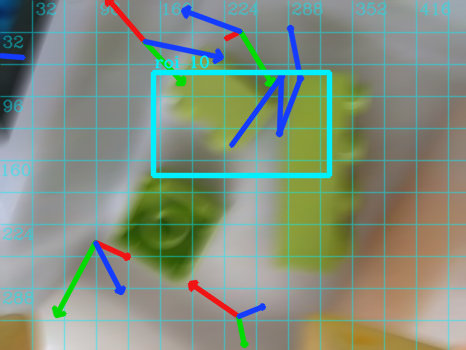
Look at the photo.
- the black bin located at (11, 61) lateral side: Left
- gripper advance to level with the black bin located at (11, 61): 5.6 centimetres
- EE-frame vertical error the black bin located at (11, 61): Up by 4.0 centimetres
